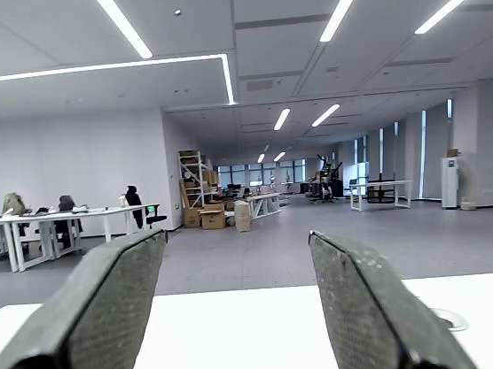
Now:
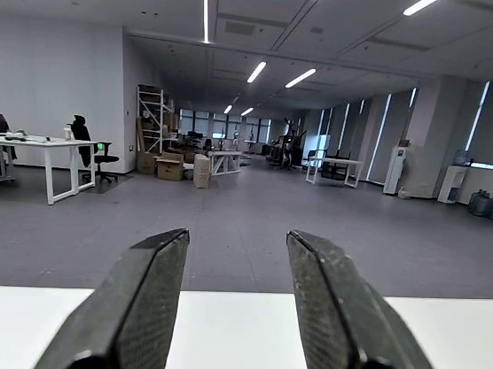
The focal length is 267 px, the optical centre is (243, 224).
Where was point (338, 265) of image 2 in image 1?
on the gripper
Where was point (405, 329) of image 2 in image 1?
on the gripper
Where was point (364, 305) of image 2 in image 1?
on the gripper
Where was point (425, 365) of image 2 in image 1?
on the gripper
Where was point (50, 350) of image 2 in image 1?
on the gripper
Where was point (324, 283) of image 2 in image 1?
on the gripper
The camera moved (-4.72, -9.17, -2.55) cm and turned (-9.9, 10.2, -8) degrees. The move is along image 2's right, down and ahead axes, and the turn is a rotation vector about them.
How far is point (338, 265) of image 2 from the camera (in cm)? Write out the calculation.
In image 1: it moves with the camera, so can't triangulate
Depth ≈ 6.8 cm
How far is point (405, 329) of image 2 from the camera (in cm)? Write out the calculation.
In image 1: it moves with the camera, so can't triangulate
Depth ≈ 5.6 cm
